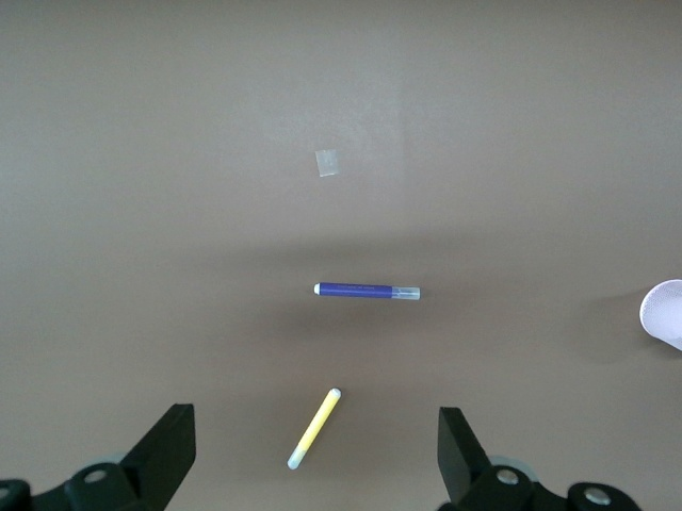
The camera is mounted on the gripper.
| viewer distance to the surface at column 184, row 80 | 0.477 m |
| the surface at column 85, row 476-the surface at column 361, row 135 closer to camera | The surface at column 85, row 476 |
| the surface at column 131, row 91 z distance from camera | 0.480 m |
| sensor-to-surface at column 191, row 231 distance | 0.514 m |
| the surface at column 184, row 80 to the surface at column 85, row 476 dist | 0.473 m |
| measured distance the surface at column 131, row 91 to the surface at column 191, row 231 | 0.176 m |
